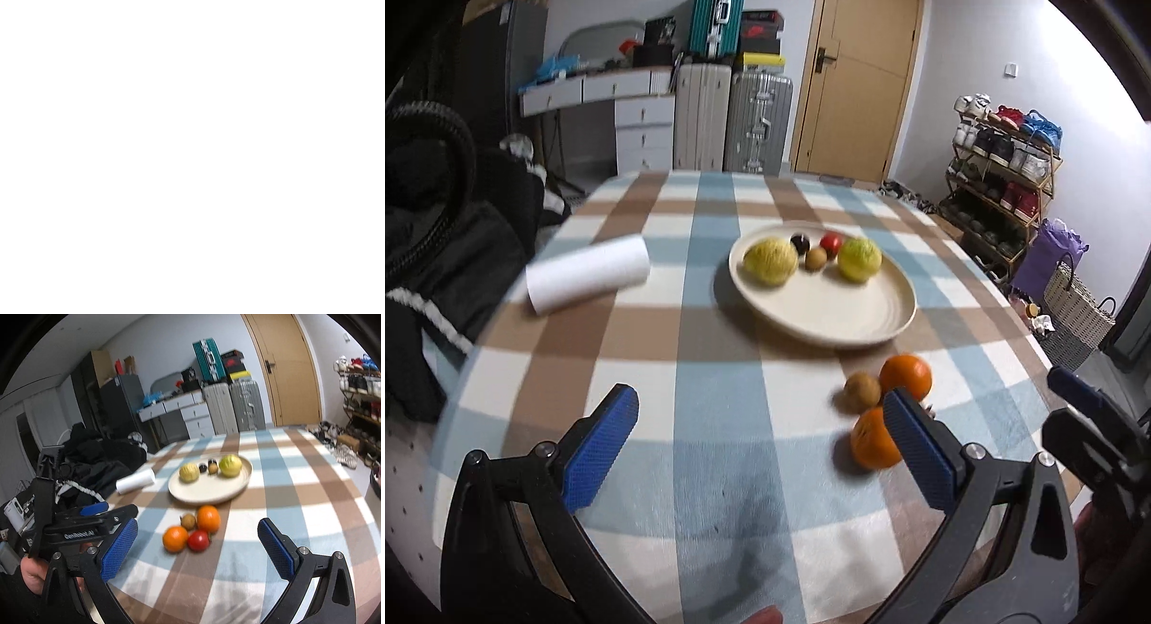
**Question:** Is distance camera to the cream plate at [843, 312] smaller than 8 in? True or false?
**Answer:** False.

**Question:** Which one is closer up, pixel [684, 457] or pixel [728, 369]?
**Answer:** Pixel [684, 457].

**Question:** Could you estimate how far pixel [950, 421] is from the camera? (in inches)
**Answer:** About 8.9 in.

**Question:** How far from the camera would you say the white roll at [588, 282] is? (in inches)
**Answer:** About 10.6 in.

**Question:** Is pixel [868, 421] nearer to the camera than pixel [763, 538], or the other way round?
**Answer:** Pixel [763, 538].

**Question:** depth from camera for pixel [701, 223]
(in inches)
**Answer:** About 17.6 in.

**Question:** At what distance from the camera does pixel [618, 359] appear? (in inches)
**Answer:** About 9.4 in.

